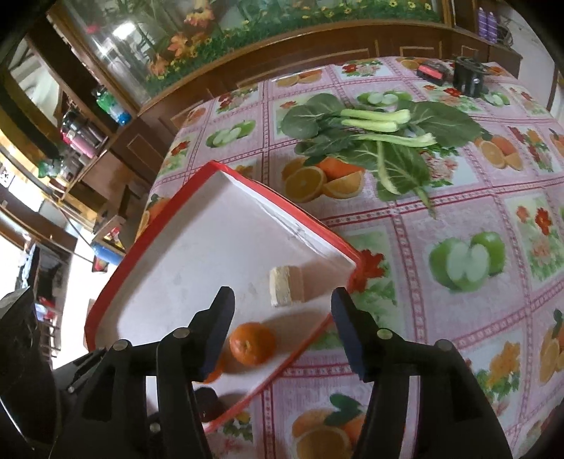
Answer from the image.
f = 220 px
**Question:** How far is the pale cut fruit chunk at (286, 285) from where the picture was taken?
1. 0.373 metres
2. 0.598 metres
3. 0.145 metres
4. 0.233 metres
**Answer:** 3.

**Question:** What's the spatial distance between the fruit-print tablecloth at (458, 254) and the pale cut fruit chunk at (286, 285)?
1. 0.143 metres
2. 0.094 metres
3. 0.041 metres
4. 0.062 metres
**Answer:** 1.

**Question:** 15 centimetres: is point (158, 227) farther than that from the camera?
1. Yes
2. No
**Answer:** 1.

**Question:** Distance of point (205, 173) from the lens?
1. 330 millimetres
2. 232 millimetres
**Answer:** 2.

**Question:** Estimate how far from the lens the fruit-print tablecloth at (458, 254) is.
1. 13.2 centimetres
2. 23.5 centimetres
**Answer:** 1.

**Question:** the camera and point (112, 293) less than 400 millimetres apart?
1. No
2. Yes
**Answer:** 2.

